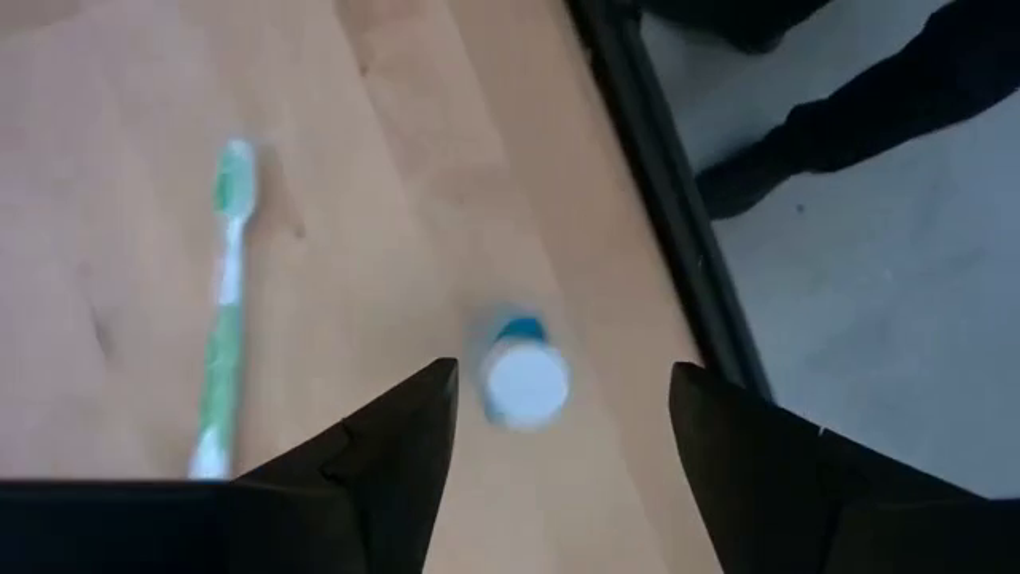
> How far would I have to move to get from the green toothbrush at 235,193 to the white cap at 526,372 in a straight line? Tell me briefly.
The distance is about 5.7 inches.
> Let's figure out how wide the white cap at 526,372 is. Tell me briefly.
Best guess: 0.9 inches.
